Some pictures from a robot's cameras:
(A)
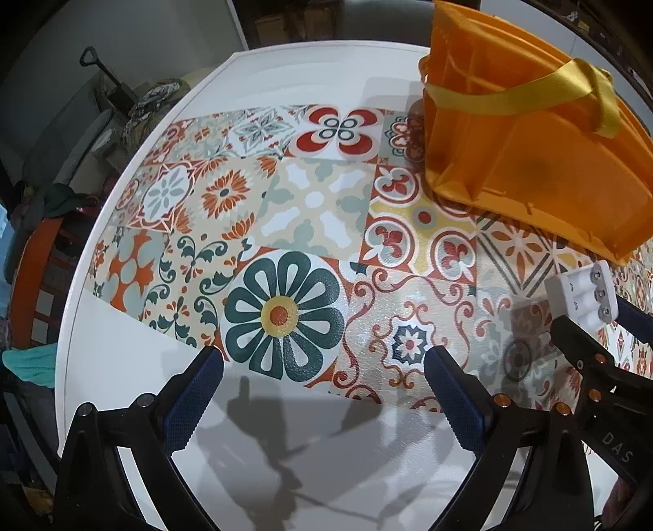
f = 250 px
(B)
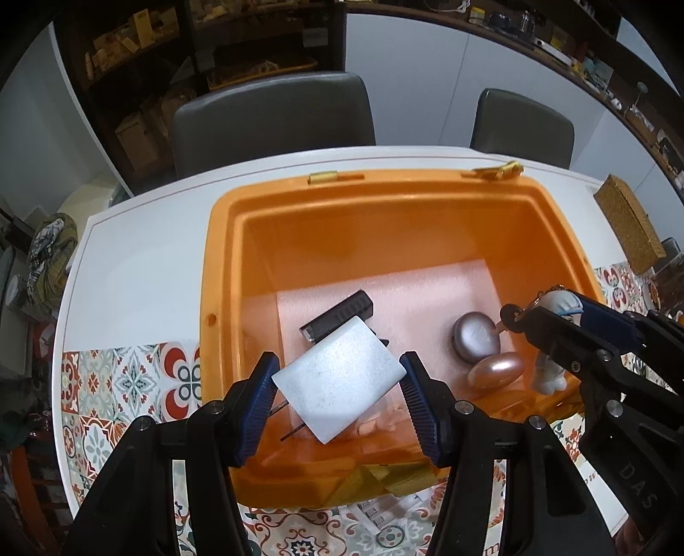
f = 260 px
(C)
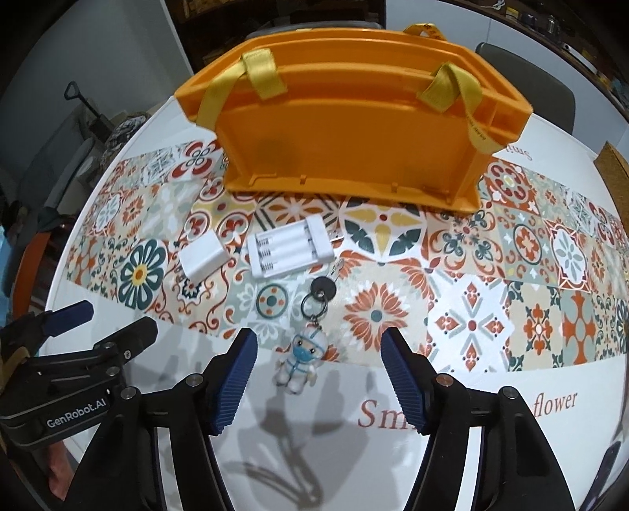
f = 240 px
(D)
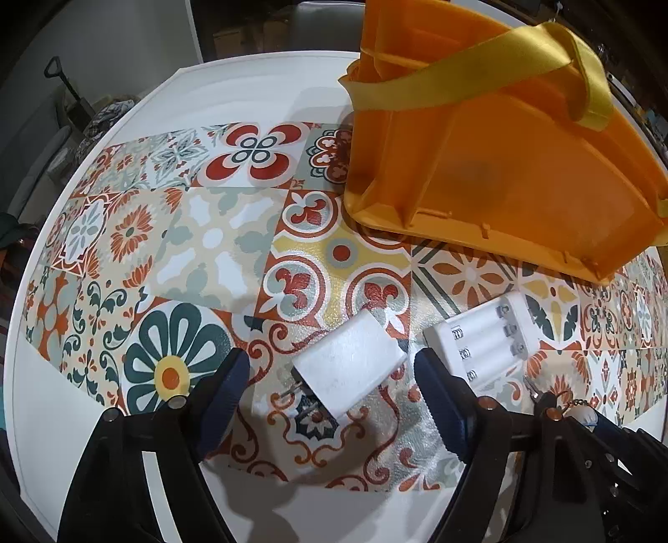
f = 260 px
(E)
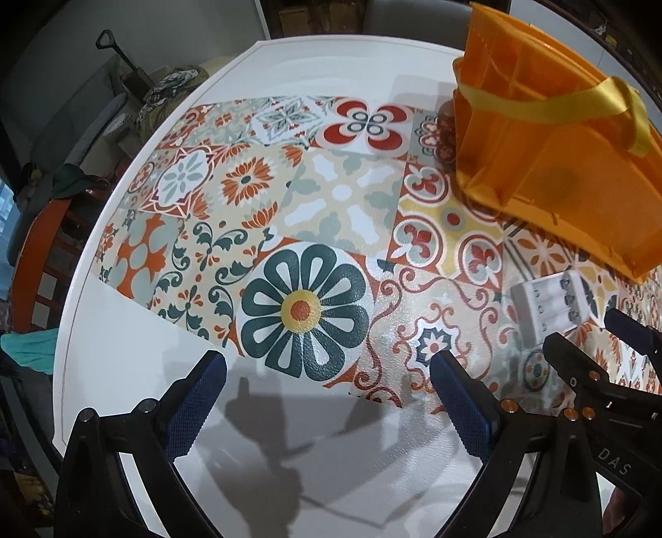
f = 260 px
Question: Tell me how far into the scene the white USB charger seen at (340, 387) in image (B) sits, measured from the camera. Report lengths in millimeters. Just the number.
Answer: 97

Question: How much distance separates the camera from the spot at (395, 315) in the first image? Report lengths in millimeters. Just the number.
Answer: 166

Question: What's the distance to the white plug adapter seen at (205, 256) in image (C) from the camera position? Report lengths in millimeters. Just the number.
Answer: 214

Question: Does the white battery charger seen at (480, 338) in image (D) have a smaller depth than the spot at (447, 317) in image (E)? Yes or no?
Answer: Yes

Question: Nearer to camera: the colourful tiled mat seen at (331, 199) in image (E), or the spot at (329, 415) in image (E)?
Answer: spot at (329, 415) in image (E)

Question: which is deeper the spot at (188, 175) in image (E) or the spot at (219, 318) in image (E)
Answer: spot at (188, 175) in image (E)

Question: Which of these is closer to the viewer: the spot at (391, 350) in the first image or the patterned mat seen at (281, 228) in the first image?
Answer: spot at (391, 350) in the first image

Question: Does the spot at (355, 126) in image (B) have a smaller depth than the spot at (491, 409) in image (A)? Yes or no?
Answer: No

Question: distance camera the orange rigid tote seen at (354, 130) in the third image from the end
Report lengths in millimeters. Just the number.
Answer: 170

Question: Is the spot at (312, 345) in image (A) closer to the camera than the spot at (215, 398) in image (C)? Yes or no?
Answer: No

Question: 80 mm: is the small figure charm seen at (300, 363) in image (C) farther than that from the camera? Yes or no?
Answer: Yes

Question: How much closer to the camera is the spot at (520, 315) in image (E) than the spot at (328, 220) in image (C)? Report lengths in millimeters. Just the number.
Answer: 95

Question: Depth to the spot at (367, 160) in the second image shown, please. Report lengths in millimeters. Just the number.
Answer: 398

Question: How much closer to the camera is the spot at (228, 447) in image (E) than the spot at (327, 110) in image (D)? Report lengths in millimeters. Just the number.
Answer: 90

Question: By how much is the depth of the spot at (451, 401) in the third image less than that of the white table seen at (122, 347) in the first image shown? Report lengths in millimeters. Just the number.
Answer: 122

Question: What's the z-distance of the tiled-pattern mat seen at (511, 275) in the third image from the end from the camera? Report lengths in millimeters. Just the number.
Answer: 196

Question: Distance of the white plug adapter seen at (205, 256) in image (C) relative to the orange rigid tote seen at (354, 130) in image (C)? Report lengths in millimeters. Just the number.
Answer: 174

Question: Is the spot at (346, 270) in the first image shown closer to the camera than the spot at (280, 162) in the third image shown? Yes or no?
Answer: Yes

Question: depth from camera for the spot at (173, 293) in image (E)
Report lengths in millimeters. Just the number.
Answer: 188

